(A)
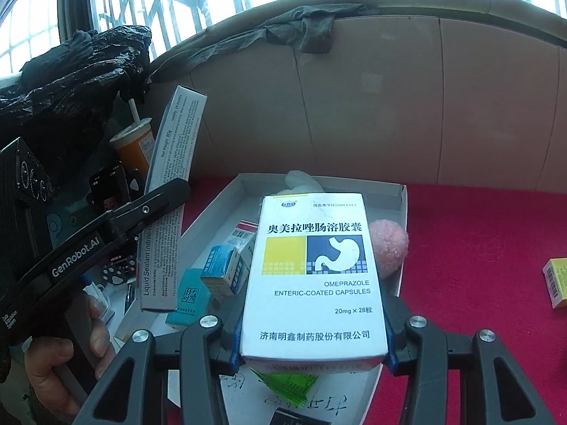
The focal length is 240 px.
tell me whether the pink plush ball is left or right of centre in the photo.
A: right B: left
A
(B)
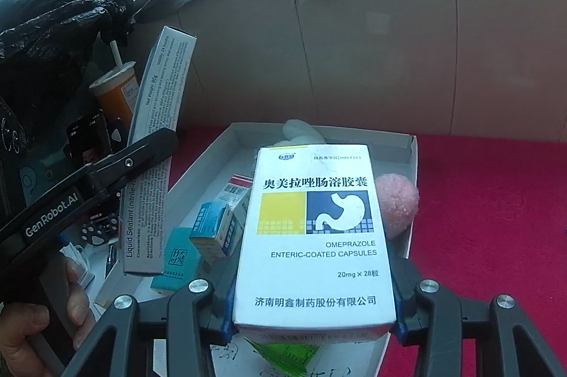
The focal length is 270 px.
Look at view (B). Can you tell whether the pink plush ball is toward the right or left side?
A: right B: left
A
